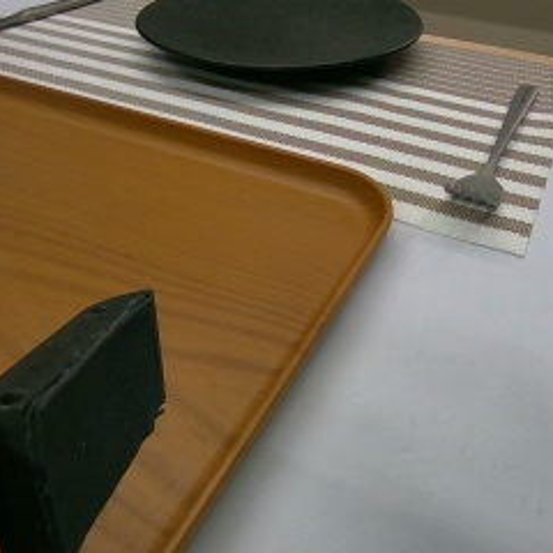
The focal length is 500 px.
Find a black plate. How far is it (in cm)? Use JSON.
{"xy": [266, 35], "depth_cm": 38.0}
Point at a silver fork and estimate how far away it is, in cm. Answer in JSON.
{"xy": [478, 187], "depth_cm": 24.4}
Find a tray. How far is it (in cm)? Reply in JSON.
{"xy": [42, 201], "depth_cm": 21.8}
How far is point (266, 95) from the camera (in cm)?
31.6
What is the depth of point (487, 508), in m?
0.13
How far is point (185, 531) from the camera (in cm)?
11.1
